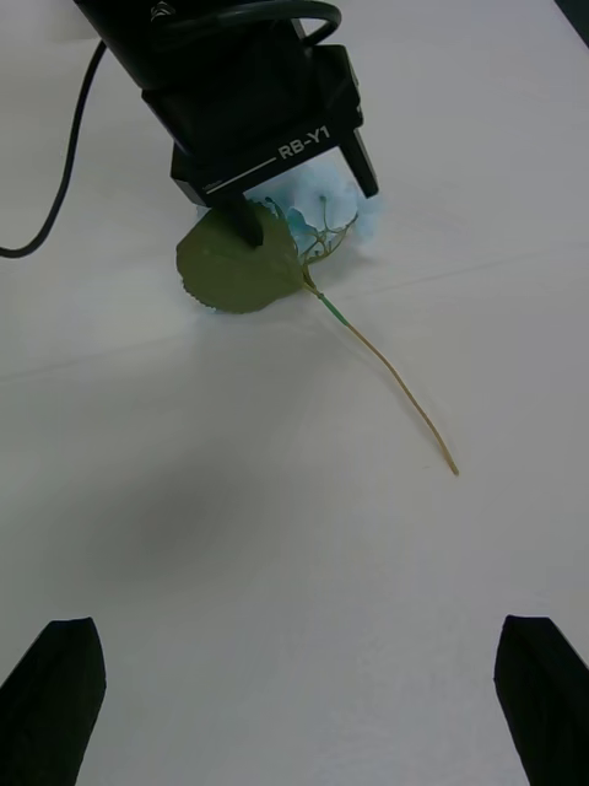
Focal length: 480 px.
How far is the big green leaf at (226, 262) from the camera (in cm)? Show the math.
Actual size ≈ 9.2 cm
Opposite edges: (180, 274), (294, 245)
Size in pixels = √((294 - 180)² + (274 - 245)²) = 118 px
Depth = focal length · actual size / size in pixels = 480 · 9.2 / 118 = 37.4 cm
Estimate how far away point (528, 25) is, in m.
0.527
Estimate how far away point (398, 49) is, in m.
0.529
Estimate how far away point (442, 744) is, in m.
0.288
